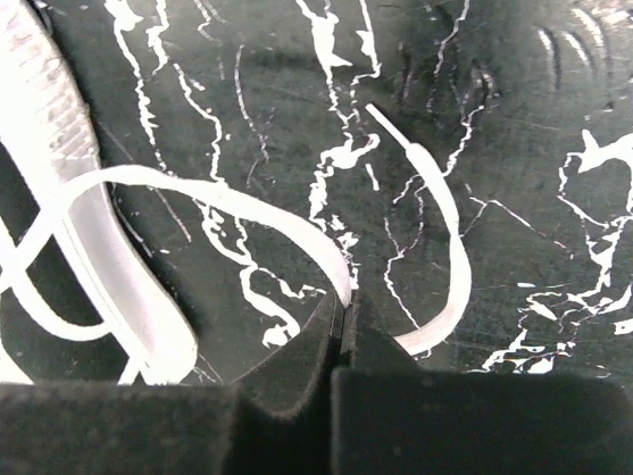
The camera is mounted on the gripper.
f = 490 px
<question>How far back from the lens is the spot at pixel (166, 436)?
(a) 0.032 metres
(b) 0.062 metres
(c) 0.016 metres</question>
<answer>(a) 0.032 metres</answer>
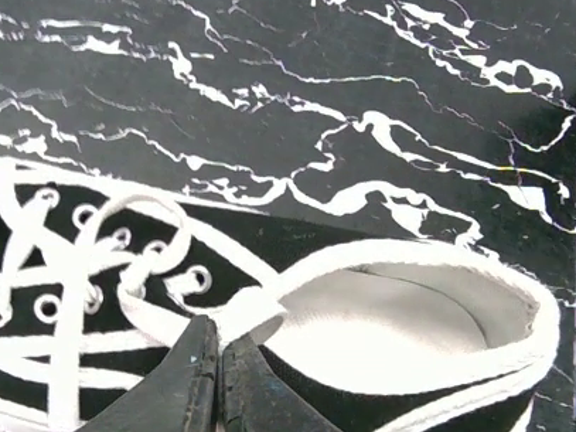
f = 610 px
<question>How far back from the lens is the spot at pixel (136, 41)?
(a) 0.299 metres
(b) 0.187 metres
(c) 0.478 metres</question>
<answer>(a) 0.299 metres</answer>
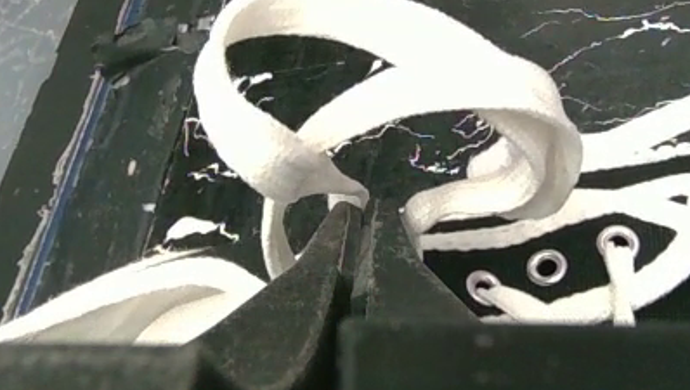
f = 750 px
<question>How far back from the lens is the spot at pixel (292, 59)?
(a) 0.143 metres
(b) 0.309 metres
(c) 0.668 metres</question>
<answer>(b) 0.309 metres</answer>
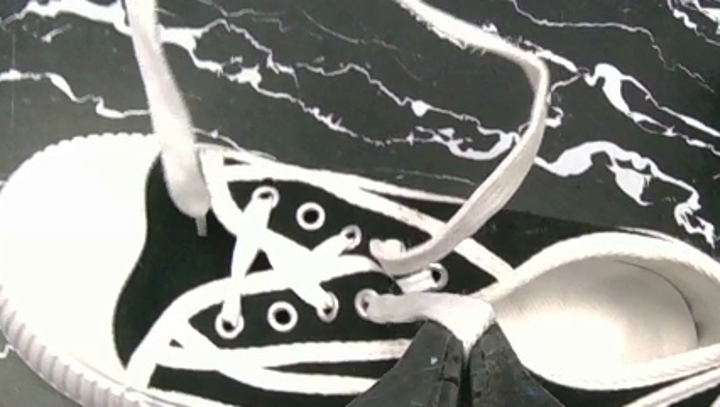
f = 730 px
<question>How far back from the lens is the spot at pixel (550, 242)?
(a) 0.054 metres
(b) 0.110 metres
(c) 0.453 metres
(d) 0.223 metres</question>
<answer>(d) 0.223 metres</answer>
